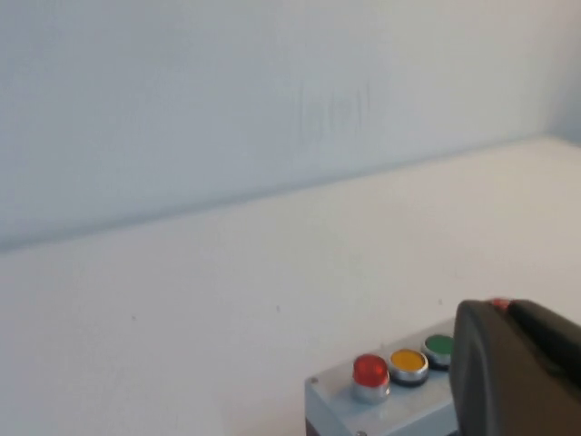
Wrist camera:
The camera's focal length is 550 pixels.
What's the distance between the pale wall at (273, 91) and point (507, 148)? 41.4cm
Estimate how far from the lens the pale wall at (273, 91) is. 69.8cm
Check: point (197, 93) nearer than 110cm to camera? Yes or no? Yes
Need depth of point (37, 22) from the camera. 55.9cm
